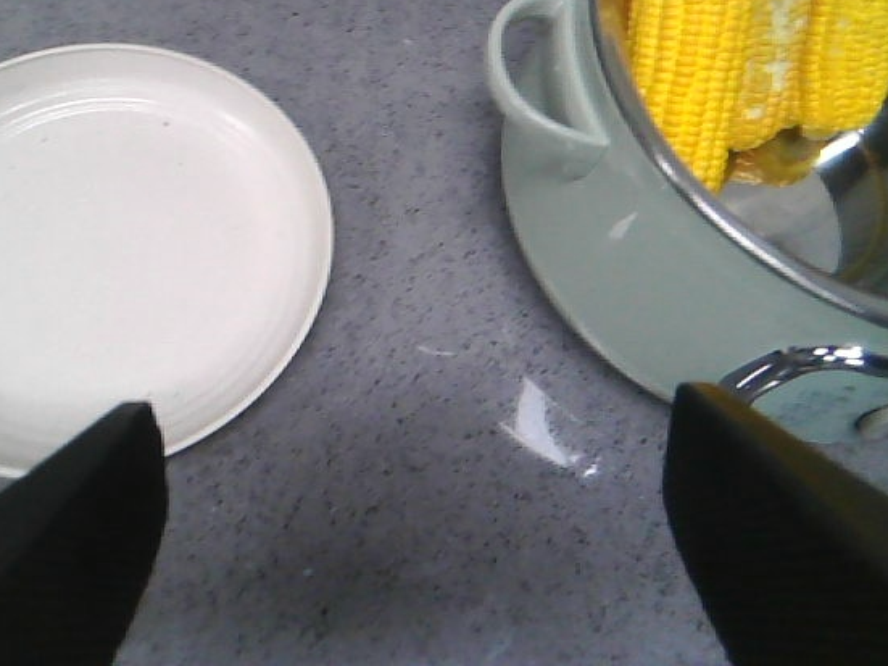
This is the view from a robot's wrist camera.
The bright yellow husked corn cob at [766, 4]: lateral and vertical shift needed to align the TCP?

0.146 m right and 0.043 m up

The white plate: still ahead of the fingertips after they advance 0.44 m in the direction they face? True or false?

false

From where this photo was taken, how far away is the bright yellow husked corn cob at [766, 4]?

0.328 m

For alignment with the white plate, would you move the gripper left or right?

left

